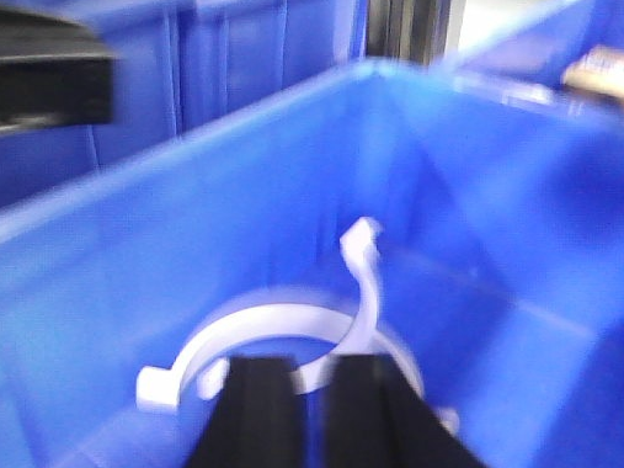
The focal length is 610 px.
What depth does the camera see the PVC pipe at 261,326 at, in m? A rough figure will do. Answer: Roughly 0.44 m from the viewpoint.
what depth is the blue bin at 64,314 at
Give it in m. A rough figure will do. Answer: It's roughly 0.31 m from the lens.
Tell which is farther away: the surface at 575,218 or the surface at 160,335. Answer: The surface at 575,218 is the more distant one.
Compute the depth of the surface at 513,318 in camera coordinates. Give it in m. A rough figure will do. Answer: Roughly 0.49 m.
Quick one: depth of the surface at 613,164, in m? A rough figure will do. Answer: Its depth is about 0.42 m.
